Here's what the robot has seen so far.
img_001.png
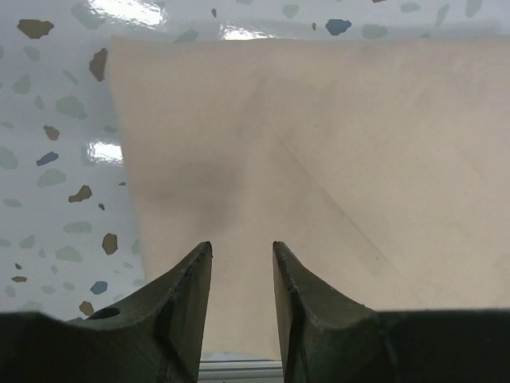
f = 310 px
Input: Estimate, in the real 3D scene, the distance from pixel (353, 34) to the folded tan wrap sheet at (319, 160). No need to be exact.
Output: approx. 10 cm
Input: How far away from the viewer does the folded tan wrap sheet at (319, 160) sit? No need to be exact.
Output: approx. 23 cm
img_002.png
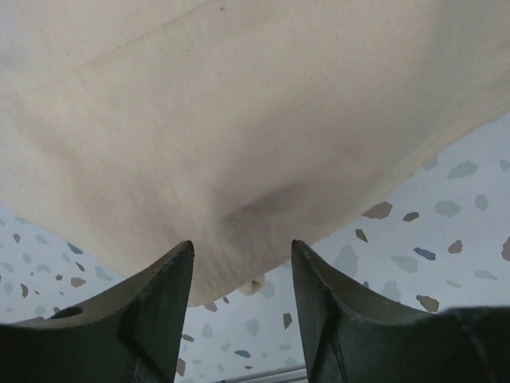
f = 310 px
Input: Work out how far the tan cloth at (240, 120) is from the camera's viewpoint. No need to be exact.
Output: approx. 16 cm
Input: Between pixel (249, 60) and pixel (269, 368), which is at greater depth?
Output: pixel (269, 368)
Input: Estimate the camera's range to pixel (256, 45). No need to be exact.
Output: approx. 15 cm
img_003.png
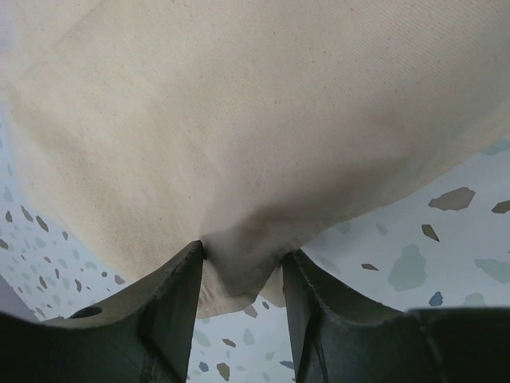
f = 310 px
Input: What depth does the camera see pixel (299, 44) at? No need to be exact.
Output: approx. 10 cm
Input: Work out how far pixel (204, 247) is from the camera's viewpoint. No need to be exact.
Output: approx. 15 cm
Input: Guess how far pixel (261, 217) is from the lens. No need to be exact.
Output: approx. 13 cm
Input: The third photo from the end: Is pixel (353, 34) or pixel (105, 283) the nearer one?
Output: pixel (353, 34)
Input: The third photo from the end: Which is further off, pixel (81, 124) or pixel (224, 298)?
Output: pixel (224, 298)
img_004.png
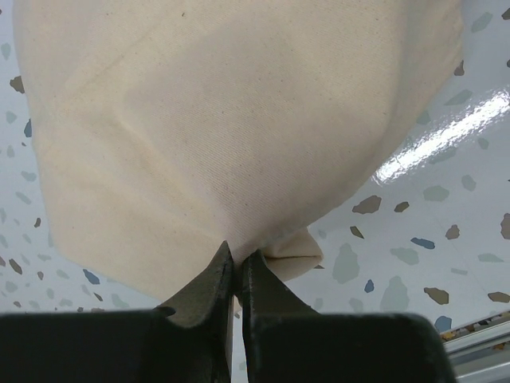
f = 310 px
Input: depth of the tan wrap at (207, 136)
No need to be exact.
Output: approx. 13 cm
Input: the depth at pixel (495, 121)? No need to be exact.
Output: approx. 19 cm
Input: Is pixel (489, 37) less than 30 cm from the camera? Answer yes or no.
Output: yes
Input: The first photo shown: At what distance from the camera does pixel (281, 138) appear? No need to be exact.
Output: approx. 23 cm
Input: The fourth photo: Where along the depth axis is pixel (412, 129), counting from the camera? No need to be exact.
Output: approx. 20 cm
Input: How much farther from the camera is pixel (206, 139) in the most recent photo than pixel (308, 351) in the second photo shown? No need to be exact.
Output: 3 cm
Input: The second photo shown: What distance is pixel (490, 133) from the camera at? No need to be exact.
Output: approx. 18 cm
